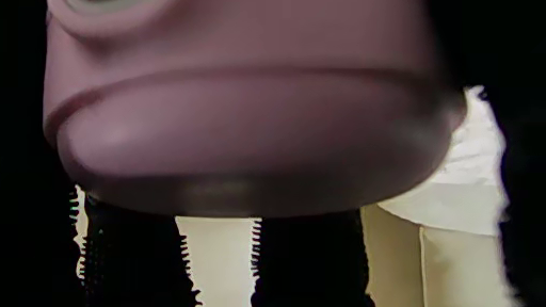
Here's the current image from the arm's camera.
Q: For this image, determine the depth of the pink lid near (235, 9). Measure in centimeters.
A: 7
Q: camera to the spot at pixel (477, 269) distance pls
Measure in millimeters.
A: 586
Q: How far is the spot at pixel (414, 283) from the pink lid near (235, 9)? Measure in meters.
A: 0.54
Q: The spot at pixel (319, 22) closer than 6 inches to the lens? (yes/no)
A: yes
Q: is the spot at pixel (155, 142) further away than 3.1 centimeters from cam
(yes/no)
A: yes
